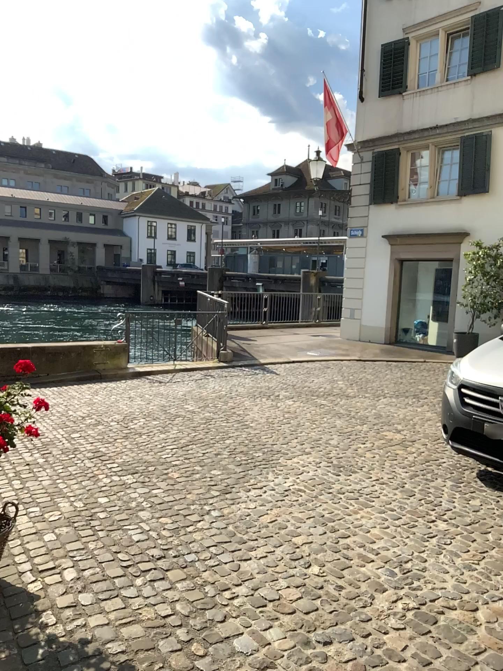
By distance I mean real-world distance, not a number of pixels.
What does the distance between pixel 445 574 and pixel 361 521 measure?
2.27ft

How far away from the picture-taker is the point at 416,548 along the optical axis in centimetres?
317

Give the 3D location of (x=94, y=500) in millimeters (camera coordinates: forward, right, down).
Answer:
(3867, -1093, 1154)

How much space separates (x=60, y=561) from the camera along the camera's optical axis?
9.76 feet

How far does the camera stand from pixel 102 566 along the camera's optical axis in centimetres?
292

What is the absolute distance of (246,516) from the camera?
3578 millimetres

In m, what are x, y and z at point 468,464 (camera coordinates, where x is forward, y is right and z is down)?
(4.66, 1.80, 1.08)

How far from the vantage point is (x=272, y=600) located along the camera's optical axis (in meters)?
2.62

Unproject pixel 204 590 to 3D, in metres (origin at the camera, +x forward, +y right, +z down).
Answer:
(2.70, -0.23, 1.23)

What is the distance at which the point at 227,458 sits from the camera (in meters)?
4.75

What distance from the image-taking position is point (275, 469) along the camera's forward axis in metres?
4.48

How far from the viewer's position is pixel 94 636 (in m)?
2.34

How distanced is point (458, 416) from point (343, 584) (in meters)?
2.26

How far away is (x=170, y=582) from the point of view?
276 centimetres

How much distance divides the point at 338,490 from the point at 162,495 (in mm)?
1257
